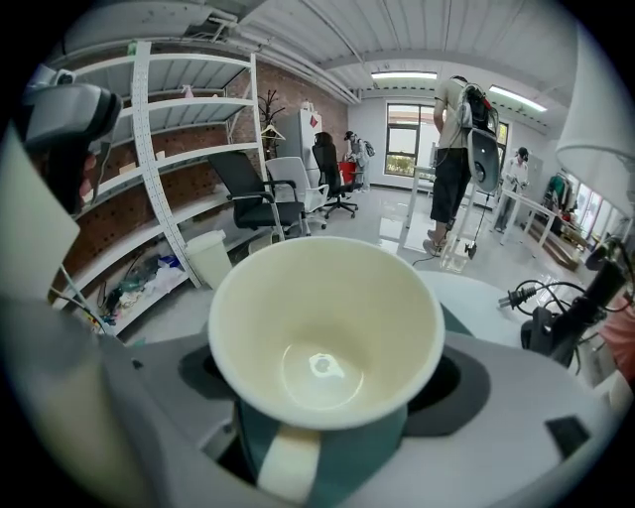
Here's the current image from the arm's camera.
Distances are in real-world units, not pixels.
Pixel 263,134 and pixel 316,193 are 0.98 m apart.
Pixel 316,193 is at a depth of 1.54 m.
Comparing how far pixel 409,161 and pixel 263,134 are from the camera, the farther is pixel 409,161.
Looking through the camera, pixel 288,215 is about 1.12 m away.
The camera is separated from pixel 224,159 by 0.93 m.
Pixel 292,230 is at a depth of 1.72 m.
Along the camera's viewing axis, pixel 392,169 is 3.96 m out.
